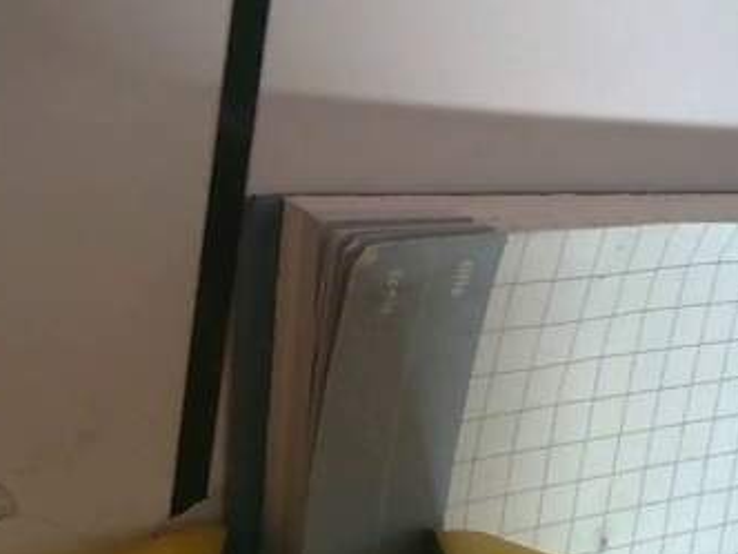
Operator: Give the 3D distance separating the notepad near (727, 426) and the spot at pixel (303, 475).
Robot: About 6.3 centimetres.
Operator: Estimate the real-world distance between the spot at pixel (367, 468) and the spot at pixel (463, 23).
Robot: About 4.7 centimetres.
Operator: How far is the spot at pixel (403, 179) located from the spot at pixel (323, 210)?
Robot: About 1.2 centimetres.
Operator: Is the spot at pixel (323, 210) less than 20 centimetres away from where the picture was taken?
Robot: Yep.
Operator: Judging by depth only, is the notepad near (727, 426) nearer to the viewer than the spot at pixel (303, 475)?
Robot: Nope.
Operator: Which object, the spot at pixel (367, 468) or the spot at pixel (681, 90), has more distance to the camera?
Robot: The spot at pixel (681, 90).
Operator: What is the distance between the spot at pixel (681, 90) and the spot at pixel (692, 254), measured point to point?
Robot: About 2.1 centimetres.
